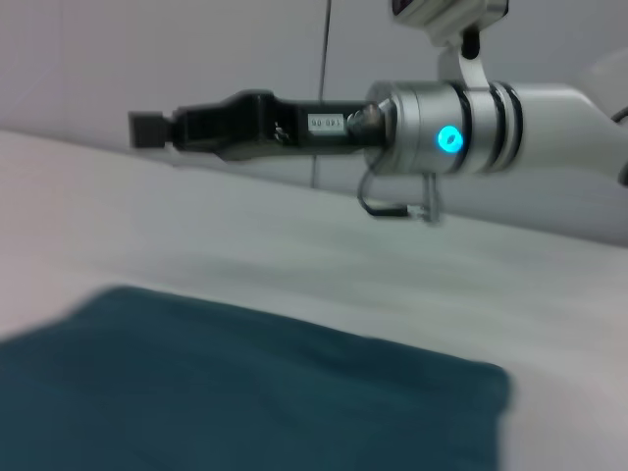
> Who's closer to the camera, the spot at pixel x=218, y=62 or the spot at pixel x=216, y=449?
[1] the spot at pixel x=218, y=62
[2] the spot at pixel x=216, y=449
2
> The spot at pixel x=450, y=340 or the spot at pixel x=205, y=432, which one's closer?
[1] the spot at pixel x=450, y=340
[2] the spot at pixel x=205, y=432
2
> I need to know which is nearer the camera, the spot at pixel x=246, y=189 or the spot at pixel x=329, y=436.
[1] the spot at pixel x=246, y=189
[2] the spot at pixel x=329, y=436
2
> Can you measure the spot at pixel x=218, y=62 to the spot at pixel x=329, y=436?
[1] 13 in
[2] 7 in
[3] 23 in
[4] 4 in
3
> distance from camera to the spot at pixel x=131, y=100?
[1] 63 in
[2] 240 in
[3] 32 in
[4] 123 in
3
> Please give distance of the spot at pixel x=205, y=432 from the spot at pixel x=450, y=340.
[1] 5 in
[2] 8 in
2
